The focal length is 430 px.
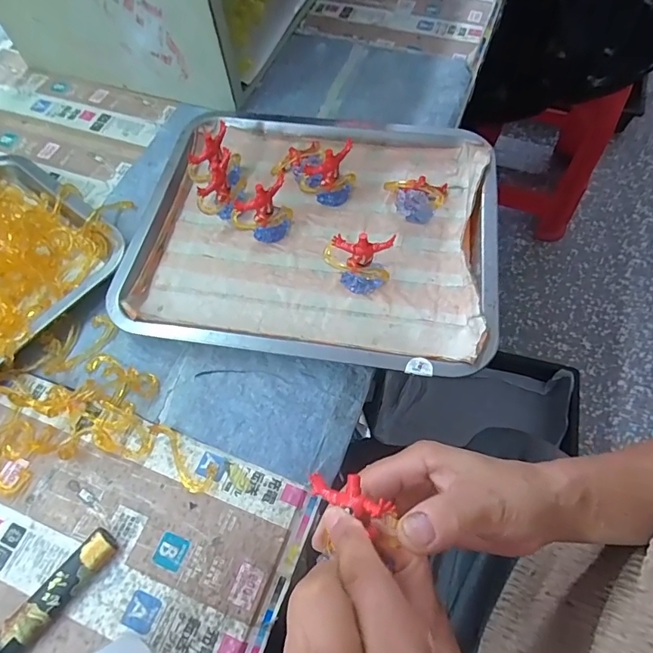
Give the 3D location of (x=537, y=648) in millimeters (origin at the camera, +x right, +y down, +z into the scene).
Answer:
(145, 221, 297)

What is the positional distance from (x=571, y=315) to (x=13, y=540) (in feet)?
3.976

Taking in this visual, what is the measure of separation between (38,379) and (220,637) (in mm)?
236

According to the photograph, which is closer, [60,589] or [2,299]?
[60,589]

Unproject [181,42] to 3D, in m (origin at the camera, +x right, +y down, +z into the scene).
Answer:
(-0.145, -0.282, 0.430)

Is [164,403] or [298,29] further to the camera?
[298,29]

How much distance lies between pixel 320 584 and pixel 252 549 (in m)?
0.131

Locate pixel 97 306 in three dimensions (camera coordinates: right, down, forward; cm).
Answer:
(-19.5, -1.7, 36.7)

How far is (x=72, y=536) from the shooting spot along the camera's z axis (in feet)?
0.964

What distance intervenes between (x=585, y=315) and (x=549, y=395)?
269 mm

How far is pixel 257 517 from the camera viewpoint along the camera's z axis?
295mm

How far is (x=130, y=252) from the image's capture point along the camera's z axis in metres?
0.374

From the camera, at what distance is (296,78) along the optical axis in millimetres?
508

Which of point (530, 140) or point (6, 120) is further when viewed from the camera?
point (530, 140)

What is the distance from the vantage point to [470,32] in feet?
1.751

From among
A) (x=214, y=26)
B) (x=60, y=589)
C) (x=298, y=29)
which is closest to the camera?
(x=60, y=589)

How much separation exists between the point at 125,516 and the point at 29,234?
256mm

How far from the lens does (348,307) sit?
36.3 centimetres

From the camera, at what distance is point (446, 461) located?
0.831 feet

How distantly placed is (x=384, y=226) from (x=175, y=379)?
22.9cm

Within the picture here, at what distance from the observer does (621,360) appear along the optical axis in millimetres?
1078

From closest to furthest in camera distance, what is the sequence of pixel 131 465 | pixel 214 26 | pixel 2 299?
pixel 131 465, pixel 2 299, pixel 214 26

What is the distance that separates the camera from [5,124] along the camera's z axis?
479mm
